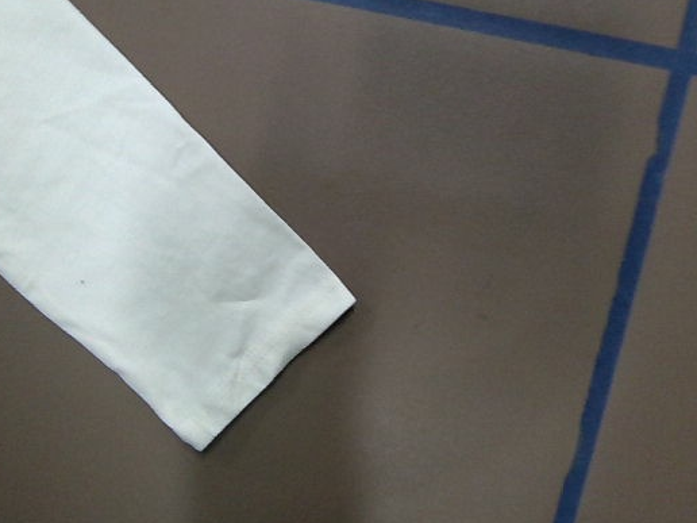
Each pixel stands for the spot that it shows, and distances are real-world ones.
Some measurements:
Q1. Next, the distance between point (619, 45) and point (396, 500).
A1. About 9.7 inches.

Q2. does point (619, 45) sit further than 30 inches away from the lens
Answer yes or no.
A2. No

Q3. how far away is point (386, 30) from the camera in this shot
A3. 12.0 inches, roughly.

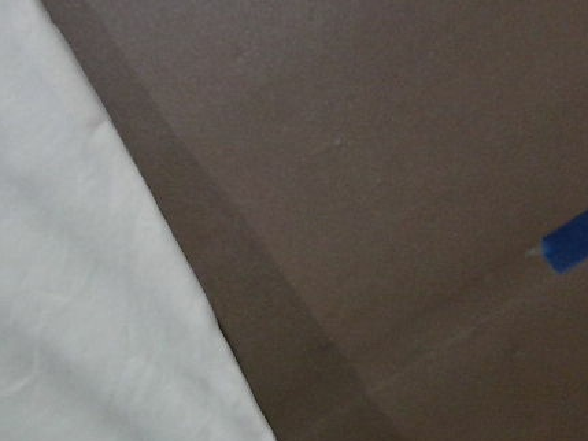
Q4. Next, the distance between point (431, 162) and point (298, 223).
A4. About 1.6 inches.

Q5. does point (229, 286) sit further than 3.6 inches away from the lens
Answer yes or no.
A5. Yes

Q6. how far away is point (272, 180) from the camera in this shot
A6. 7.0 inches, roughly.

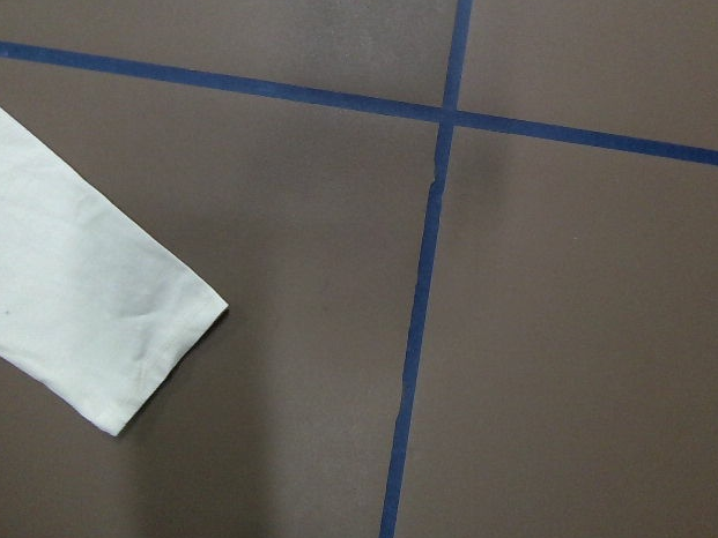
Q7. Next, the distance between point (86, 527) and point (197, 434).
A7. About 3.7 inches.

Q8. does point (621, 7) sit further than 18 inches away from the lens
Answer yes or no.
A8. No

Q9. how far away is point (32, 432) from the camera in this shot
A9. 14.0 inches, roughly.

